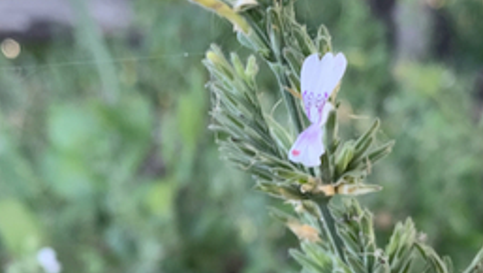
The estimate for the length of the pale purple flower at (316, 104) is 1.7 cm.
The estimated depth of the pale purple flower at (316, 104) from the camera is 18.3 cm.
